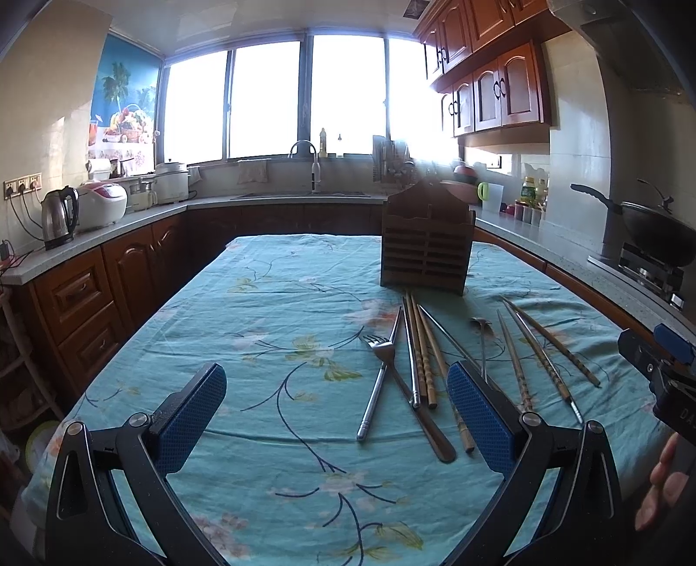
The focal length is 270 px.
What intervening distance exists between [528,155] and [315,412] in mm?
1655

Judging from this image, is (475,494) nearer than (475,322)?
Yes

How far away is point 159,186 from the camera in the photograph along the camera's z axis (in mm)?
1459

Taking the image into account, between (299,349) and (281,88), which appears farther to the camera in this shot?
(281,88)

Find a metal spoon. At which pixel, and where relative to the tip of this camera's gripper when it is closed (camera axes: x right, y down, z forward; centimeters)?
[482,344], offset (17.1, 3.4, 14.3)

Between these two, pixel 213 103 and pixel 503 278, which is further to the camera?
pixel 213 103

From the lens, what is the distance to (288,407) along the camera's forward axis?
0.648 ft

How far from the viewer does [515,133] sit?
3.191 ft

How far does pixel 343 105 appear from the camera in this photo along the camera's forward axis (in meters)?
1.760

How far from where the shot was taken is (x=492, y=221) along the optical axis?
869 millimetres

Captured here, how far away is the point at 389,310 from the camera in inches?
13.85

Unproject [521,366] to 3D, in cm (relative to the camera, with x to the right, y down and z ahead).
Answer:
(20.2, 8.7, 23.0)

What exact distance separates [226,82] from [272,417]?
95.92 inches

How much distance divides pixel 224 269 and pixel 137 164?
6.352ft

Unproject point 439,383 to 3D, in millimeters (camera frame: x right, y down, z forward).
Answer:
(95, 90, 221)

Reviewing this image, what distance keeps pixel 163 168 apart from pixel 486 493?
6.797 feet

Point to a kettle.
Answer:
[59,218]

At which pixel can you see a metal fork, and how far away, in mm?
(384,352), 254 mm

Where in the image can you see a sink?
(305,192)

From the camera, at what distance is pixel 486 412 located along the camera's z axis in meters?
0.070

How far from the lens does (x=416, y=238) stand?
1.268 ft

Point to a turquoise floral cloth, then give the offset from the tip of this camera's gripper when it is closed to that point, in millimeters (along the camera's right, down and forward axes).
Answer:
[261, 314], offset (-94, 2, 205)

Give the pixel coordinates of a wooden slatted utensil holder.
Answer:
(425, 248)
